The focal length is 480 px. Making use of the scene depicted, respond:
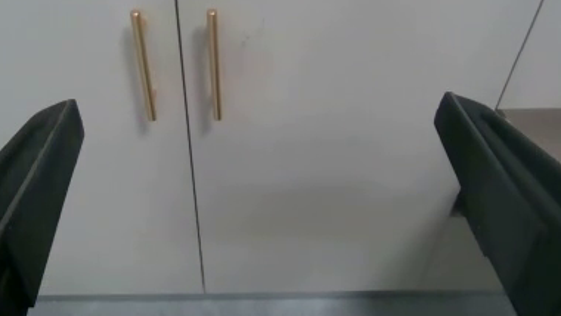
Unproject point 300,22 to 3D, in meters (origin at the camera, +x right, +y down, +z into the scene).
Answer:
(0.020, -0.148, 0.524)

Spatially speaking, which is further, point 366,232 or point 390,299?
point 390,299

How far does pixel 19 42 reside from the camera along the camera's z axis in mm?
498

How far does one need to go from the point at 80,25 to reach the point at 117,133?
0.157 m

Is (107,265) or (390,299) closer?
(107,265)

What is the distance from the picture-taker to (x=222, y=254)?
810 mm

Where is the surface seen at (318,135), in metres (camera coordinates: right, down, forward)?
(0.047, -0.031, 0.644)

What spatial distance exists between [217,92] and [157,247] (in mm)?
335

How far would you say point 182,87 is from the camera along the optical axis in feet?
1.853

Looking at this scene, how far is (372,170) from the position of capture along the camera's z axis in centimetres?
70.4

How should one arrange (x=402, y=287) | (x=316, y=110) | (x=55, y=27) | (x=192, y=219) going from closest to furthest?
(x=55, y=27) < (x=316, y=110) < (x=192, y=219) < (x=402, y=287)

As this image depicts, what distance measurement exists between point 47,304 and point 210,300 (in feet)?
1.095

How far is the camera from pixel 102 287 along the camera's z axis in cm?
84.9

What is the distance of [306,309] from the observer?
100.3cm

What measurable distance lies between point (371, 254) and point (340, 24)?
0.455 meters

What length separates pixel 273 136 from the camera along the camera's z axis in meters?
0.637

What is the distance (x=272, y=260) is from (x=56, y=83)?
18.43 inches

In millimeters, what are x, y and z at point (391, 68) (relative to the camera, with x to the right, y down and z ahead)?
(129, -106, 582)

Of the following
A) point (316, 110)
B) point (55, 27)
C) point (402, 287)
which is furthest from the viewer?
point (402, 287)

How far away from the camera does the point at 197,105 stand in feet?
1.928

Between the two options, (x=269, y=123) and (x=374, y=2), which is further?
(x=269, y=123)

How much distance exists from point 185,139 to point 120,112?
91mm

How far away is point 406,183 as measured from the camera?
733mm
